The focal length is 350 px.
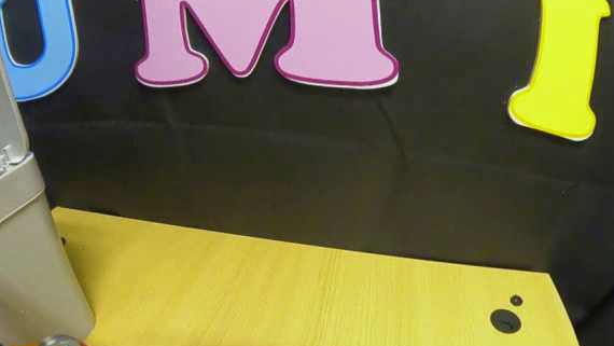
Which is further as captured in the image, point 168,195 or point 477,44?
point 168,195

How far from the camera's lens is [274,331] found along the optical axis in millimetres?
421

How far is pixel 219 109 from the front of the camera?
48.0cm

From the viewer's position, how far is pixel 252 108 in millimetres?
469

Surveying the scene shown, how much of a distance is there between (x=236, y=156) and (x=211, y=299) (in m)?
0.252

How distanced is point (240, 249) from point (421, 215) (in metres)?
0.319

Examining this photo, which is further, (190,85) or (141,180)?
(141,180)

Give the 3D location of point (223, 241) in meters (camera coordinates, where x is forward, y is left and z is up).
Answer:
(0.611, 0.154, -0.144)

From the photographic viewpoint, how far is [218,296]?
1.576 feet

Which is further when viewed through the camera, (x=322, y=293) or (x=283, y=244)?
(x=283, y=244)

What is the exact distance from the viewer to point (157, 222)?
25.33 inches

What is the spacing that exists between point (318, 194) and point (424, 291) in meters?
0.244

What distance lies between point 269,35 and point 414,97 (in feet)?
0.651

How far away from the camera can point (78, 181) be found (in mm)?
599

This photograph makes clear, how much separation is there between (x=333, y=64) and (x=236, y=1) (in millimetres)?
153

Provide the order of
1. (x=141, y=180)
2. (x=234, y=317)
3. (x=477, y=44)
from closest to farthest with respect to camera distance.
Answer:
1. (x=477, y=44)
2. (x=234, y=317)
3. (x=141, y=180)

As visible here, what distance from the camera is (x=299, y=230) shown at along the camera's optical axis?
58.3cm

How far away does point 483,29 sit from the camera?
35.0cm

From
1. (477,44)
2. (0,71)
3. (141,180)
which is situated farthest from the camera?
(141,180)

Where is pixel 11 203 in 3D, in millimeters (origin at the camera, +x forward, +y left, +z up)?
(253, 295, -19)

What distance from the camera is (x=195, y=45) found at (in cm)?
42.9

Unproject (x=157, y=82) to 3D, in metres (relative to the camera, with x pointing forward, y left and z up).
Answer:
(0.465, 0.212, 0.162)

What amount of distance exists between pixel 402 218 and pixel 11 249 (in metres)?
0.529
